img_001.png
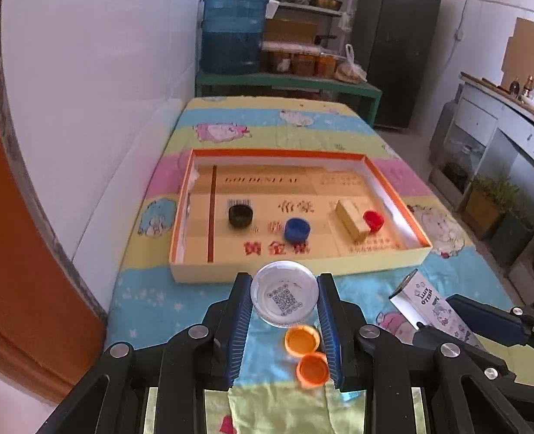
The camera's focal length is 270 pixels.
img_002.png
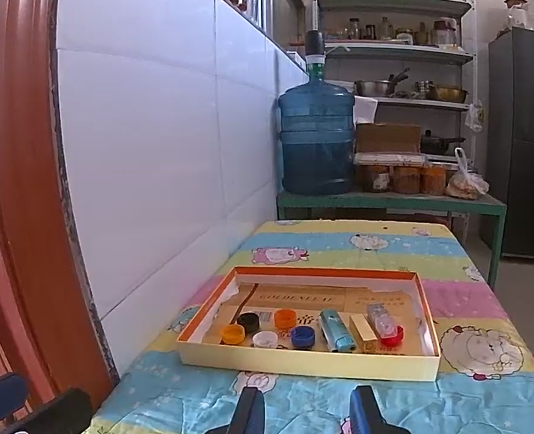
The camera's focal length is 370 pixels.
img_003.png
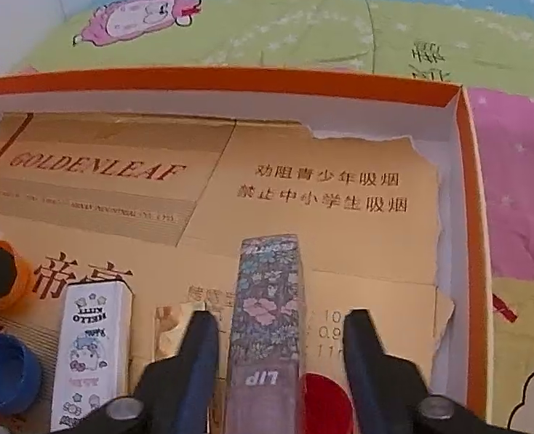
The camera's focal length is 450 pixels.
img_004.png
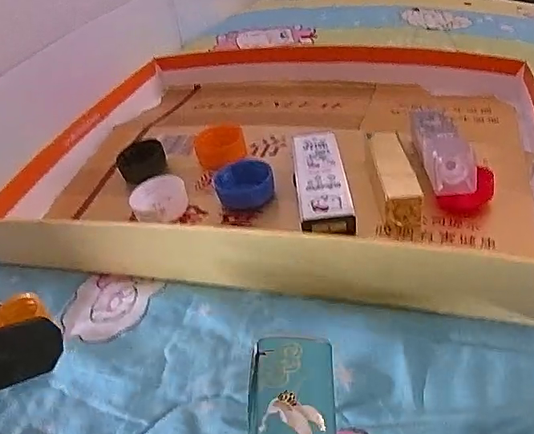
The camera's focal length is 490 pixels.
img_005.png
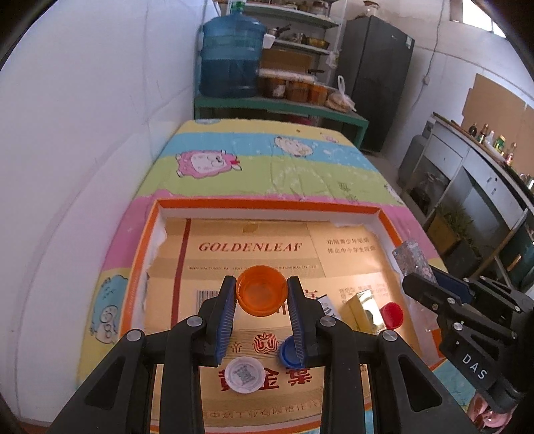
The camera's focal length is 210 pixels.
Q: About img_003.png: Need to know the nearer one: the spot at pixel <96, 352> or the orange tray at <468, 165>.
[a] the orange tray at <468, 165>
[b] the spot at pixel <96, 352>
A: b
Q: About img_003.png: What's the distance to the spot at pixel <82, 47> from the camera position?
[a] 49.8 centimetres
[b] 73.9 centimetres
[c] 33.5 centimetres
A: c
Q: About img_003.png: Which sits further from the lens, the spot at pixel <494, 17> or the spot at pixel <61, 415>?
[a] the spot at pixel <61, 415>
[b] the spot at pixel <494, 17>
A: b
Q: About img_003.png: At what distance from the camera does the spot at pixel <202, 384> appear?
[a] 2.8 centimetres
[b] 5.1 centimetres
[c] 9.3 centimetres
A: c
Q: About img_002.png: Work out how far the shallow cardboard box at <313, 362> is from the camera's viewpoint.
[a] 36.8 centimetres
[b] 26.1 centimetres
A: a
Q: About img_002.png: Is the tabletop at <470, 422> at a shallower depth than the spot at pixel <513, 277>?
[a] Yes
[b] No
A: a
